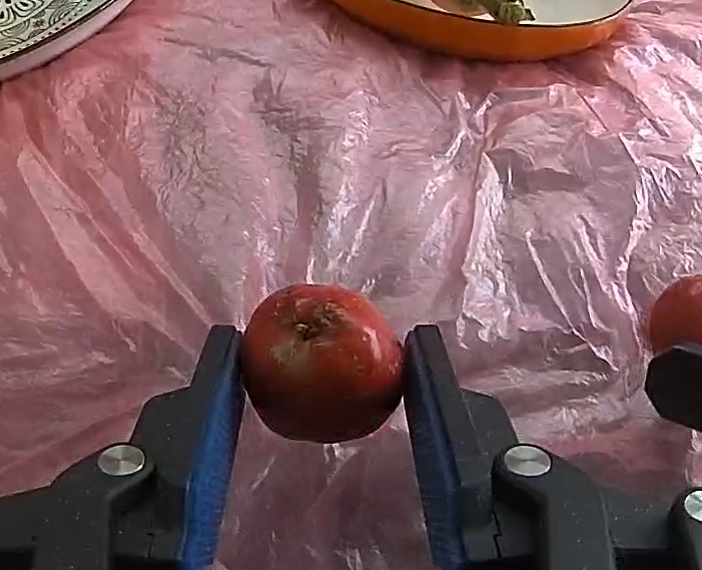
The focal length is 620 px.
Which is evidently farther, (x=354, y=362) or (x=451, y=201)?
(x=451, y=201)

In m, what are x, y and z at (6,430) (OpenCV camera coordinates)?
(-0.078, 0.037, 0.124)

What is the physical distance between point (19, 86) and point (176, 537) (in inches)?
7.26

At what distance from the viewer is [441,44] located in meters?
0.232

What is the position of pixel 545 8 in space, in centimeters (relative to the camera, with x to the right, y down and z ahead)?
(9.0, -12.1, 24.8)

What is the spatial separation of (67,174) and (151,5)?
10.4cm

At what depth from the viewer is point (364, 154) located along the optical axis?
0.630ft

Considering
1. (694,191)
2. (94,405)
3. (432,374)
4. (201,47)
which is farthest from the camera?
(201,47)

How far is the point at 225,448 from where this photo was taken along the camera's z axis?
0.098m

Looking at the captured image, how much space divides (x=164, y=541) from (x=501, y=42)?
0.711ft

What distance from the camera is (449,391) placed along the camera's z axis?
0.331ft

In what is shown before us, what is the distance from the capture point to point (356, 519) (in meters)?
0.134

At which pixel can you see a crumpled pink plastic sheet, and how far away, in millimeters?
[136,211], 166 millimeters

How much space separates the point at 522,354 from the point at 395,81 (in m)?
0.115

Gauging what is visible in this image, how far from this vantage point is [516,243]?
177 millimetres

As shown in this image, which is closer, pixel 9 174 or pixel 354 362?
pixel 354 362

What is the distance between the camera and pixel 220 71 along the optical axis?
20.7cm

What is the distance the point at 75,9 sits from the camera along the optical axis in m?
0.228
